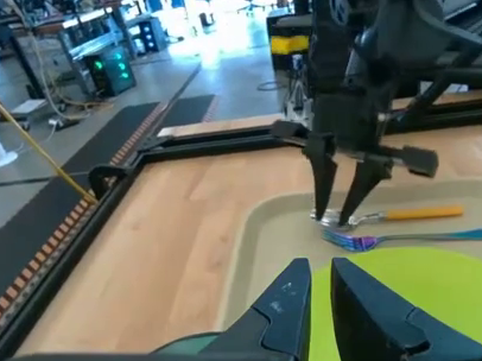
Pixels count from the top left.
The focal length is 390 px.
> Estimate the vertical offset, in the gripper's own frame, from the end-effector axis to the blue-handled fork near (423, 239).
down: 13.0 cm
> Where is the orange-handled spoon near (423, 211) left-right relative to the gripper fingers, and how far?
right: 16.8 cm
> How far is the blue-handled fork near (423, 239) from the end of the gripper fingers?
approximately 38.9 cm
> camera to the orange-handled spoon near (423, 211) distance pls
approximately 49.9 cm
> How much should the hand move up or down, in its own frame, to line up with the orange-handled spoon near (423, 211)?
down: 11.1 cm
